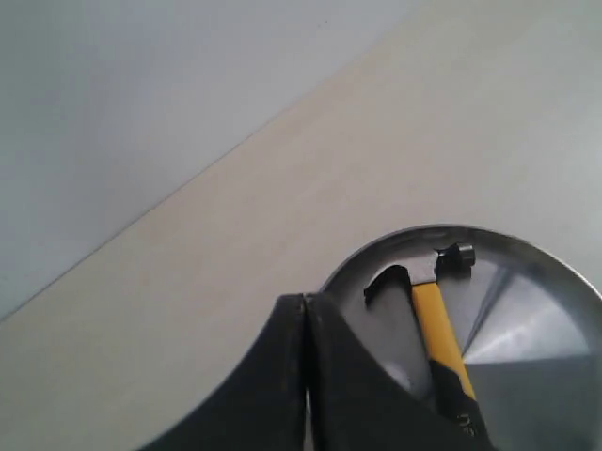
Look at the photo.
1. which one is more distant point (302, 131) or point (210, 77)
point (302, 131)
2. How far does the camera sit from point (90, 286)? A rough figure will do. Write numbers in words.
fifty centimetres
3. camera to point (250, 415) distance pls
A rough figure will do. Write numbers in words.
seven centimetres
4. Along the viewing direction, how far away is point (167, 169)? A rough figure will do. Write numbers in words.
fifty-three centimetres
